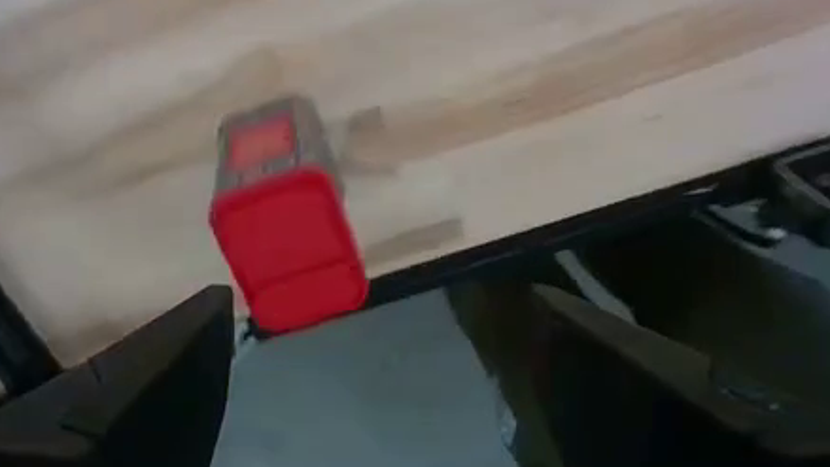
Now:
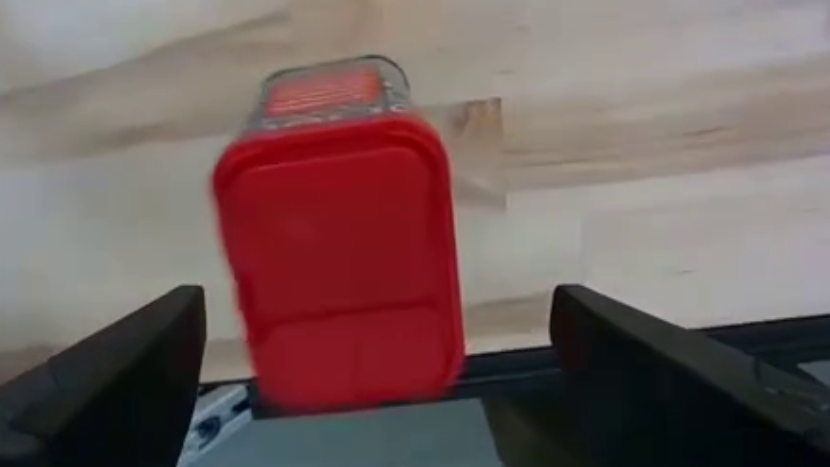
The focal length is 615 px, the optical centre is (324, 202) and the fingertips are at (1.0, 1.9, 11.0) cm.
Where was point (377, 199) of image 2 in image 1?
[301, 214]
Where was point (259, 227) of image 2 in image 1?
[240, 242]
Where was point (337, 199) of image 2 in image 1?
[280, 218]
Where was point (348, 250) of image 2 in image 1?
[292, 243]
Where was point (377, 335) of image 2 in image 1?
[317, 283]
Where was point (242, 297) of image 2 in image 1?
[237, 276]
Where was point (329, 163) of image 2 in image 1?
[272, 201]
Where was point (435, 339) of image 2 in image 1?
[350, 279]
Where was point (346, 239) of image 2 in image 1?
[289, 237]
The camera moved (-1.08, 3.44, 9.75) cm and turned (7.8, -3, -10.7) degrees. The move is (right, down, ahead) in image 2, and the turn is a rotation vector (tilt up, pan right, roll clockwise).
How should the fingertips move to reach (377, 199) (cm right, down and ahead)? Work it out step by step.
Match in image 1: (301, 214)
Lens distortion: small
Corrected for the turn = (301, 214) rotated by (-7.8, 3, 10.7) degrees = (323, 296)
Shift in y = 296 - 199 = 97 px
Pixels from centre = 296 - 202 = 94 px
Depth = (focal length · move down - pixels from centre · move ahead) / shift = (615 · 3.44 - 94 · 9.75) / 97 = (2115.6 - 916.5) / 97 = 1199.1 / 97 = 12.4 cm
Right of the camera = (x - centre x) · depth / focal length = (377 - 324) · 12.4 / 615 = 1.1 cm
Down from the camera = (y - centre y) · depth / focal length = (199 - 202) · 12.4 / 615 = -0.1 cm
Offset = (right, down, depth) - fingertips = (1.1, -0.1, 12.4) - (1.0, 1.9, 11.0) = (0.1, -2.0, 1.4) cm
Between the fingers? no
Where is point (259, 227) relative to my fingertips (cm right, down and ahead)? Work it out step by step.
Match in image 1: (240, 242)
Lens distortion: small
Corrected for the turn = (240, 242) rotated by (-7.8, 3, 10.7) degrees = (257, 313)
Shift in y = 313 - 227 = 86 px
Pixels from centre = 313 - 202 = 111 px
Depth = (focal length · move down - pixels from centre · move ahead) / shift = (615 · 3.44 - 111 · 9.75) / 86 = (2115.6 - 1082.25) / 86 = 1033.35 / 86 = 12.0 cm
Right of the camera = (x - centre x) · depth / focal length = (259 - 324) · 12.0 / 615 = -1.3 cm
Down from the camera = (y - centre y) · depth / focal length = (227 - 202) · 12.0 / 615 = 0.5 cm
Offset = (right, down, depth) - fingertips = (-1.3, 0.5, 12.0) - (1.0, 1.9, 11.0) = (-2.3, -1.4, 1.0) cm
Between the fingers? no
